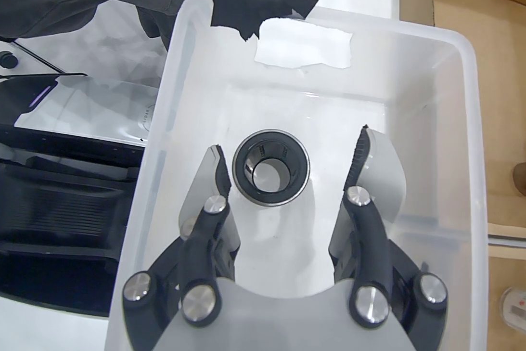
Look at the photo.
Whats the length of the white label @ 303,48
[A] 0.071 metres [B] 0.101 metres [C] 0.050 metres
A
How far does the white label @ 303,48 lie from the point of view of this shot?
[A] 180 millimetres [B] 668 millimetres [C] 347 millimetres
A
